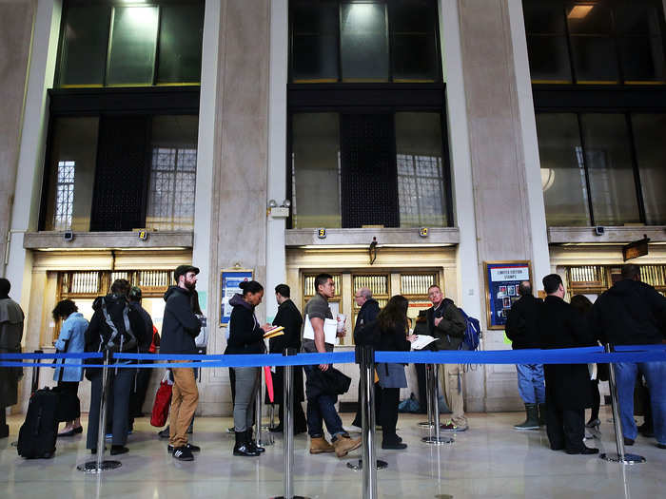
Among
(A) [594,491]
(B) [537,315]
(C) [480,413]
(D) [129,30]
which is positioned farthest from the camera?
(D) [129,30]

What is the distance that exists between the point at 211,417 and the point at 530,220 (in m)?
6.15

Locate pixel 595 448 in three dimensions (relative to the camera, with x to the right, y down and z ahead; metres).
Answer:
(2.62, 1.99, 5.09)

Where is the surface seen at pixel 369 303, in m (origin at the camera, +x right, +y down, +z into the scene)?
(0.44, 0.66, 6.18)

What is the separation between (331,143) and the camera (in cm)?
962

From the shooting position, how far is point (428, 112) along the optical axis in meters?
9.79

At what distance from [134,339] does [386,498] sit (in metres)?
3.25

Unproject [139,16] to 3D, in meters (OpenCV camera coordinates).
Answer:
(-3.89, -4.68, 10.23)

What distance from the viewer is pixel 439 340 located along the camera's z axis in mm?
6621

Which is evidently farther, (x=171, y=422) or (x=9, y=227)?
(x=9, y=227)

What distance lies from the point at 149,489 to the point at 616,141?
9811mm

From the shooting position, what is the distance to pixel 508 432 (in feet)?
20.3

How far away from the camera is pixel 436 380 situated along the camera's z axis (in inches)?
246

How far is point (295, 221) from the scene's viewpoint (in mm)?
9266

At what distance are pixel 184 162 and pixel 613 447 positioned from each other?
7901 millimetres

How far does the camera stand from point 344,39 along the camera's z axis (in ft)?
33.1

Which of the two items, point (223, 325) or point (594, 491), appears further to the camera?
point (223, 325)

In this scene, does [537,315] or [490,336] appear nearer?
[537,315]

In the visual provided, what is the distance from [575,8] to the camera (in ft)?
33.9

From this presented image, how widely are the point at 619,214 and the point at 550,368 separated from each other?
18.9 ft

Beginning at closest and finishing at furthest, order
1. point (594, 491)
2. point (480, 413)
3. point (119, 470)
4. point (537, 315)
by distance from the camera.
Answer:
point (594, 491) < point (119, 470) < point (537, 315) < point (480, 413)

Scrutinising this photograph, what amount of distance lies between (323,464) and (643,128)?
9.07 m

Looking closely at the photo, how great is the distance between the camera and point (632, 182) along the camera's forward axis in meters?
9.62
